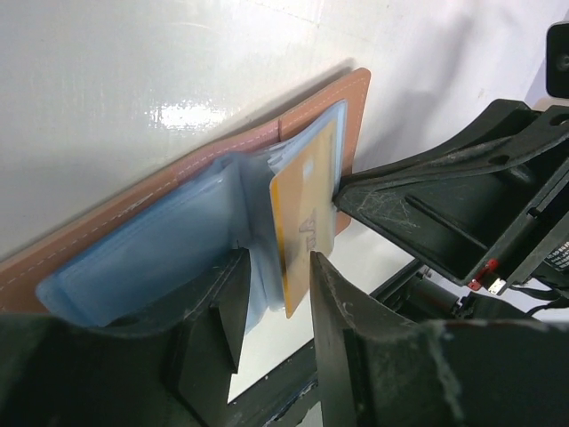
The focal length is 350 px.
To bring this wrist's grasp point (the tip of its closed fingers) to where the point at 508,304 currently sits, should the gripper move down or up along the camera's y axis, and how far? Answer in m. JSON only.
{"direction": "down", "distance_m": 0.082}

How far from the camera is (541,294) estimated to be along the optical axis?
23.6 cm

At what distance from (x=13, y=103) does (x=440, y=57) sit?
0.780 ft

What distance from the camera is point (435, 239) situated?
0.610ft

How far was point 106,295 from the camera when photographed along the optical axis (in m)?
0.10

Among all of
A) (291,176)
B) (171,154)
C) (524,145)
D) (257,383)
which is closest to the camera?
(171,154)

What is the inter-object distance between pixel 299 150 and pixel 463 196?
3.76 inches

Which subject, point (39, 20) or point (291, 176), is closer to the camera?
point (39, 20)

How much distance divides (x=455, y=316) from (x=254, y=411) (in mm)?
271

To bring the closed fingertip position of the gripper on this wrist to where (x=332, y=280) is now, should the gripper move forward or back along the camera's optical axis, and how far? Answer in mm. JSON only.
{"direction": "back", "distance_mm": 46}

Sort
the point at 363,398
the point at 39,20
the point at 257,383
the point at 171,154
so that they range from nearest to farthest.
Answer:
the point at 363,398, the point at 39,20, the point at 171,154, the point at 257,383

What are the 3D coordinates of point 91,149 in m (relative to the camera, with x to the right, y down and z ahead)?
(-0.052, -0.018, 0.092)

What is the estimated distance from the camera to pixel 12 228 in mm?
86

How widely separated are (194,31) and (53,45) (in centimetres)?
3.7

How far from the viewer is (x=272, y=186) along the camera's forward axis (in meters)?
0.12

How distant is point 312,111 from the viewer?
0.14m

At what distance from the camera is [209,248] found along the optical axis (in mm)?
131

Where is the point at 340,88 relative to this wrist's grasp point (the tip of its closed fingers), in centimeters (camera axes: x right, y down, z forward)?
(2.8, -7.2, 0.2)

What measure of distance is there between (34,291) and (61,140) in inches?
1.63

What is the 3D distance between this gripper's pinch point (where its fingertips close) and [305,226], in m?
0.02

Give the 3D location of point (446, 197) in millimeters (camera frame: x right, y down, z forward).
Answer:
(81, -10, 177)

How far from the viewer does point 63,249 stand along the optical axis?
0.309ft

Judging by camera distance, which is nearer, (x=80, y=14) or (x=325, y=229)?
(x=80, y=14)

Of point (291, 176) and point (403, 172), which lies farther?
point (403, 172)

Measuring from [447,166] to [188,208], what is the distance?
0.13 m

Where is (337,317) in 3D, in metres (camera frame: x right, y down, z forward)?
(0.011, 0.022, 0.078)

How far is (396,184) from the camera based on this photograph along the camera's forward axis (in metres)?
0.17
